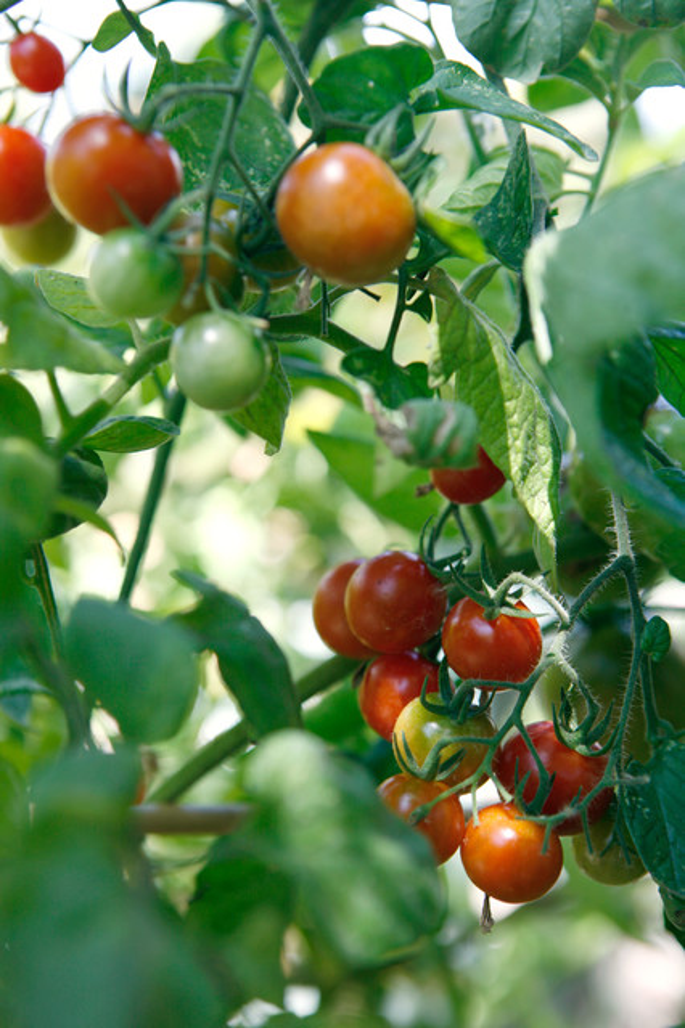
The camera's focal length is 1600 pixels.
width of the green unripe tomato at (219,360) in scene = 20 mm
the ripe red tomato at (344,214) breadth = 30 mm
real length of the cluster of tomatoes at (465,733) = 95 mm
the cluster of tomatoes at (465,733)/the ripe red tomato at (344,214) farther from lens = the cluster of tomatoes
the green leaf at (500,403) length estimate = 72 mm
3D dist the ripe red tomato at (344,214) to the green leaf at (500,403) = 78 mm
